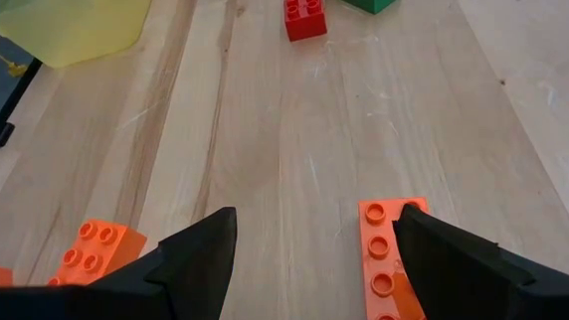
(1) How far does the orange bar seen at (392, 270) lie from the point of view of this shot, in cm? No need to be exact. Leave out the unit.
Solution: 13
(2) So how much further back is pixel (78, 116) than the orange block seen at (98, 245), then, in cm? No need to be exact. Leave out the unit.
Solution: 11
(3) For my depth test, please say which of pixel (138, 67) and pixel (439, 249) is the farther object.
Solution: pixel (138, 67)
